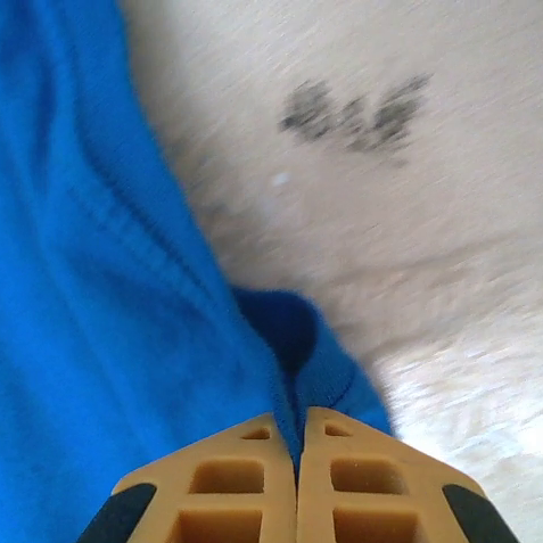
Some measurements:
gripper lateral delta to the blue t-shirt seen at (98, 346): left 52 mm
lens-to-blue t-shirt seen at (98, 346) distance: 114 mm
